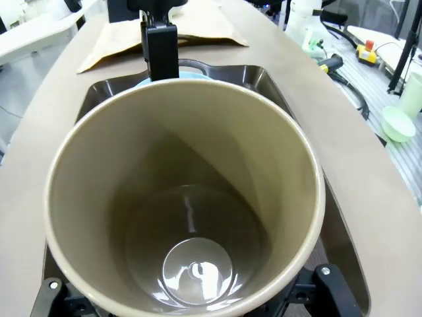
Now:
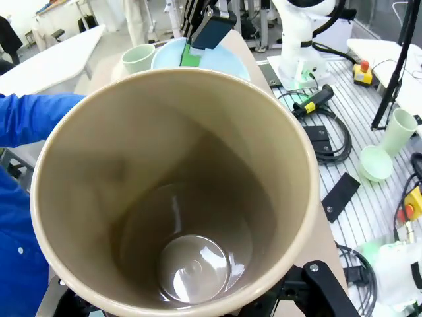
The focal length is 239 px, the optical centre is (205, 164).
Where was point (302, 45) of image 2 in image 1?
[313, 14]
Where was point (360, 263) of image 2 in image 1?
hidden
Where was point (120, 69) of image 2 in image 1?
hidden
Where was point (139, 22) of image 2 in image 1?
hidden
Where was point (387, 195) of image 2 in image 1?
[412, 156]
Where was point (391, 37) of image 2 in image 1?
hidden
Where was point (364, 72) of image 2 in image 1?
[369, 51]
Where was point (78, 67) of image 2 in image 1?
[67, 24]
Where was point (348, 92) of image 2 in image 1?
[354, 67]
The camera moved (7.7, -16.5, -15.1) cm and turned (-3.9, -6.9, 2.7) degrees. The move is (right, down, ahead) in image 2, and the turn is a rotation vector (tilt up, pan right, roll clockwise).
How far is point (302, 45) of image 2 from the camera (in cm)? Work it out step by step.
In image 1: (313, 14)
Lens distortion: too large to triangulate
Depth ≈ 72.6 cm
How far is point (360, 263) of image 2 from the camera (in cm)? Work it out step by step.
In image 1: hidden, so can't triangulate
Depth ≈ 45.1 cm
